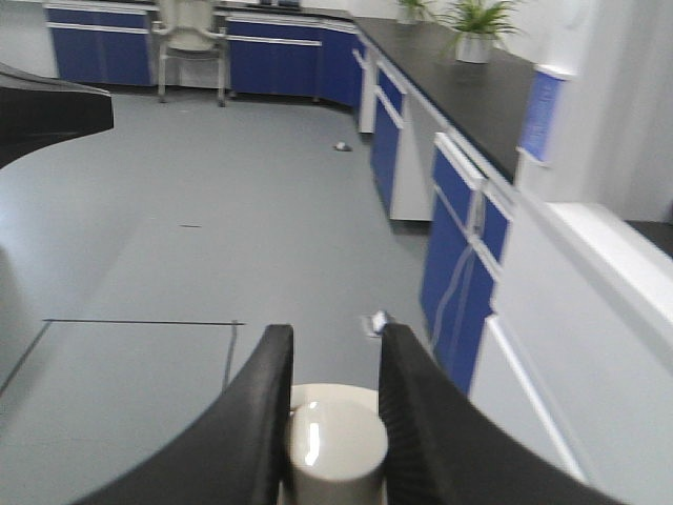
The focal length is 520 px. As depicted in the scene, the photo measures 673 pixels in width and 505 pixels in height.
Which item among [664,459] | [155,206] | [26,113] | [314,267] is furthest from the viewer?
[155,206]

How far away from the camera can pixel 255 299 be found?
188.6cm

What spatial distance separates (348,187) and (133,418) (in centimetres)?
182.1

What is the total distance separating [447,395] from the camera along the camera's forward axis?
86mm

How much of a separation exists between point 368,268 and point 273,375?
80.67 inches

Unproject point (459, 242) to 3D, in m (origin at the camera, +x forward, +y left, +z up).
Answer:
(1.375, -0.321, -0.019)

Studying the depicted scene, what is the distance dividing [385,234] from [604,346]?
189.1cm

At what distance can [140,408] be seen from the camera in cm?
139.6

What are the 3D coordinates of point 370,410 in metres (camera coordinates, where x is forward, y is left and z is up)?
(0.102, -0.006, -0.035)

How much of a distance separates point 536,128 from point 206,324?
1.35 m

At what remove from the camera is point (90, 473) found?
1213 mm

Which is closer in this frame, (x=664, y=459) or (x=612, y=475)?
(x=664, y=459)

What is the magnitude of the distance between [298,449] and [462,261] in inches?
48.76

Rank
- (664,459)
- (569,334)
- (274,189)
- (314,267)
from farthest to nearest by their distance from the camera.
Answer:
(274,189)
(314,267)
(569,334)
(664,459)

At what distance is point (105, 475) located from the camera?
1.21 metres

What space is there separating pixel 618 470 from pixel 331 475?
0.54 metres

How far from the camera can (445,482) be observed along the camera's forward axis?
0.212ft

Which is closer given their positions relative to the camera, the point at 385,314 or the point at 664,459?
the point at 664,459

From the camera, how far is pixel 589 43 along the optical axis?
0.56 metres

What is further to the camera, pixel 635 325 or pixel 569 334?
pixel 569 334

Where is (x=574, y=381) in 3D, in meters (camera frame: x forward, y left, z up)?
(0.590, -0.267, -0.165)

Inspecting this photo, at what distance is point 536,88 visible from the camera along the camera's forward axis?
25.66 inches

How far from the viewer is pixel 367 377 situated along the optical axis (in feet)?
5.14
